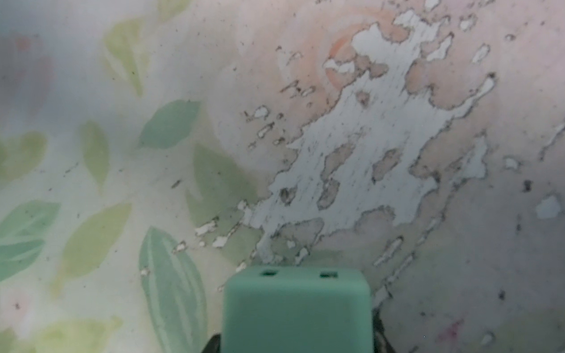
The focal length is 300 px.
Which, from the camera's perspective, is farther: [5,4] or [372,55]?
[5,4]

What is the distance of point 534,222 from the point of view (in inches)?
3.60

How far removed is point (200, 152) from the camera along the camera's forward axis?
11.6 centimetres

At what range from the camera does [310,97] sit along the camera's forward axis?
10.9 centimetres

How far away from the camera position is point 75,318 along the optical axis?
0.394ft

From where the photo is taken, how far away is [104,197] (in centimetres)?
12.2

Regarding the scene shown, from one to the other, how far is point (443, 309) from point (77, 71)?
163 millimetres

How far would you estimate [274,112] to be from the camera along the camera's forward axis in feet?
0.365

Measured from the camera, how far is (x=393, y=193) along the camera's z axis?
10.1 cm

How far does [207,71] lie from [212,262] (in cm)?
6.8

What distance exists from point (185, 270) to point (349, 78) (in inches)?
3.50

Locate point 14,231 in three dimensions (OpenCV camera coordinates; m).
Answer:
(-0.111, 0.021, 0.129)

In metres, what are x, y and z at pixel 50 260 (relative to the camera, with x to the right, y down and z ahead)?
(-0.093, 0.032, 0.124)

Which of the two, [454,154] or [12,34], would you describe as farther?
[12,34]

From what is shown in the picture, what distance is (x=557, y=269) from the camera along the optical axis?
0.089 meters

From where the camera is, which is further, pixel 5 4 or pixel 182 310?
pixel 5 4

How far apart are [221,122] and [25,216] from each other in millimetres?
91
